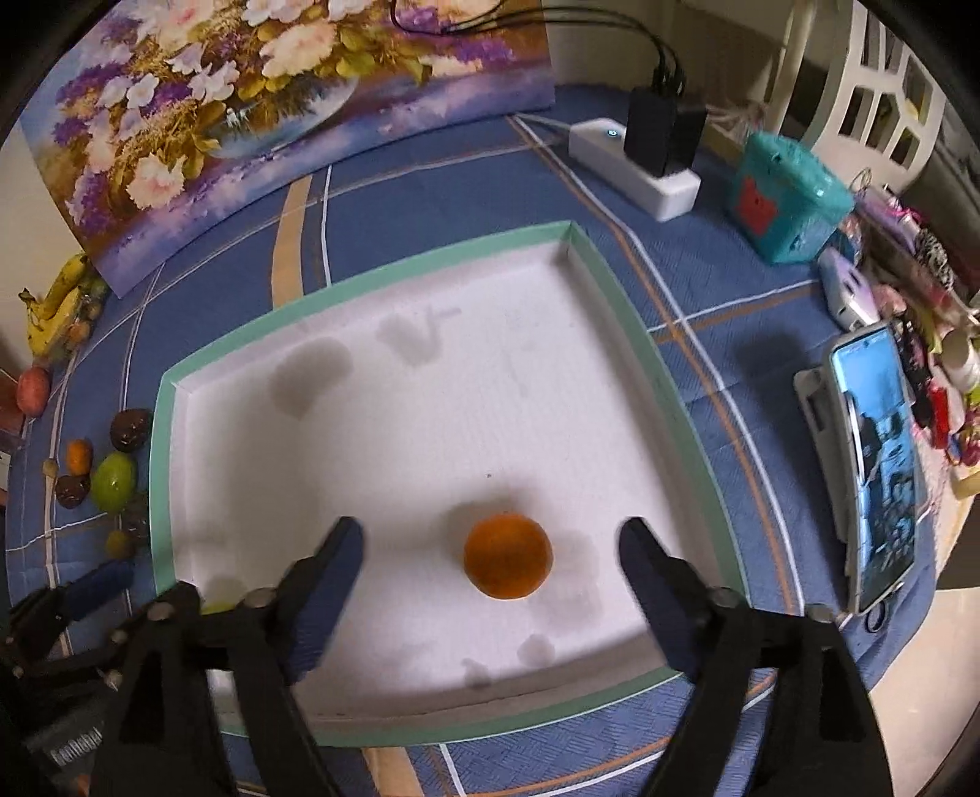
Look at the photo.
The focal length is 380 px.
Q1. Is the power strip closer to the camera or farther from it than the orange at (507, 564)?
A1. Farther.

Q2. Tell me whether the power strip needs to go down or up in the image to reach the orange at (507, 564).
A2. Down.

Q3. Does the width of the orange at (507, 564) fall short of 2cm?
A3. No.

